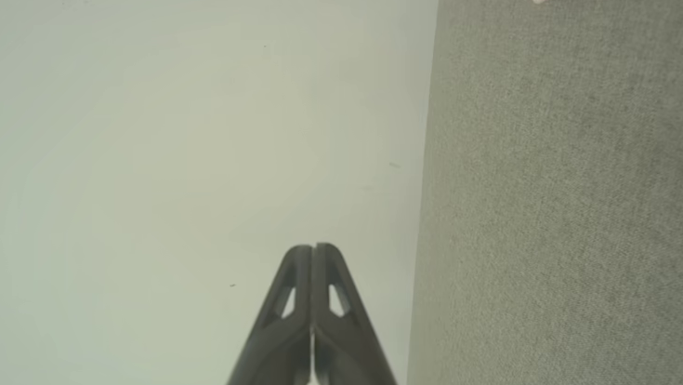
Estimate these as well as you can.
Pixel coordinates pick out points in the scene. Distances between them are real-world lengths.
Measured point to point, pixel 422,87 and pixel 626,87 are 42.3 centimetres apart.
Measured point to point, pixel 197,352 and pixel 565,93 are 66.3 centimetres apart.
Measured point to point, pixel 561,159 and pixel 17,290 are 75.7 centimetres apart.
